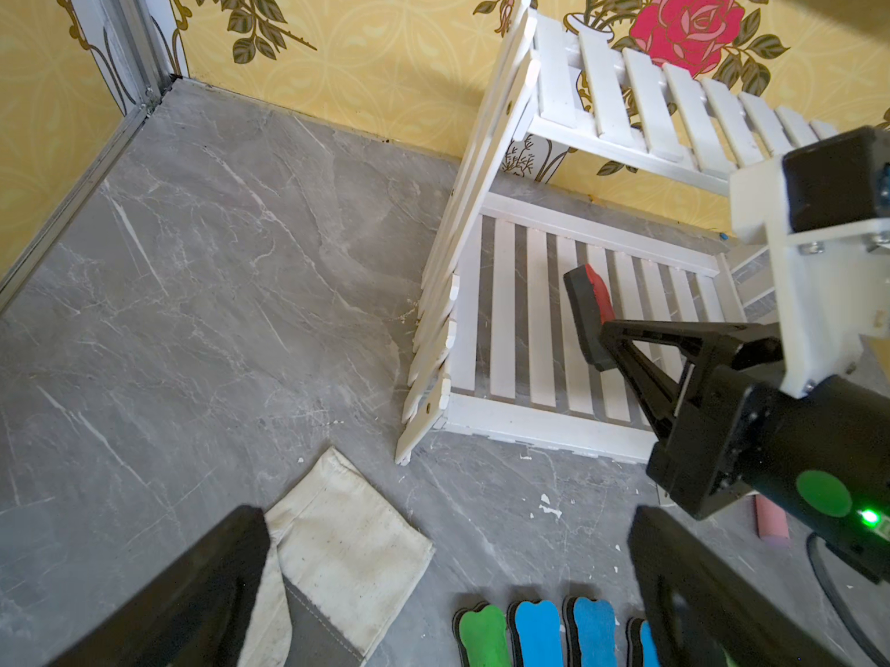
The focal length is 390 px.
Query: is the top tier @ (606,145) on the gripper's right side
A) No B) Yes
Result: B)
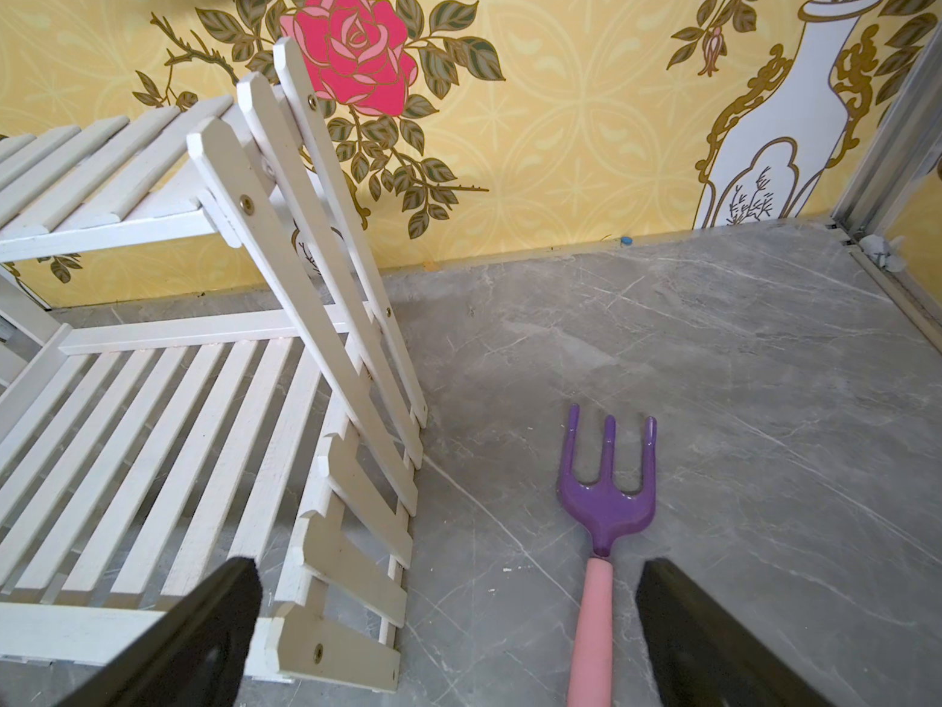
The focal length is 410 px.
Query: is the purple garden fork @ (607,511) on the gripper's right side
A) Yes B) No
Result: A)
